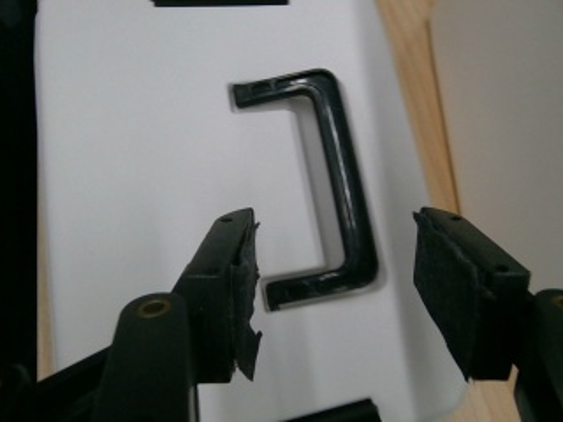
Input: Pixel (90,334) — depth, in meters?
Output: 0.164 m
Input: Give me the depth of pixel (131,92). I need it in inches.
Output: 7.3 in
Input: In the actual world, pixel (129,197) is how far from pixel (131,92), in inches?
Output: 2.0 in
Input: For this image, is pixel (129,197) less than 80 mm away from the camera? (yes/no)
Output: No
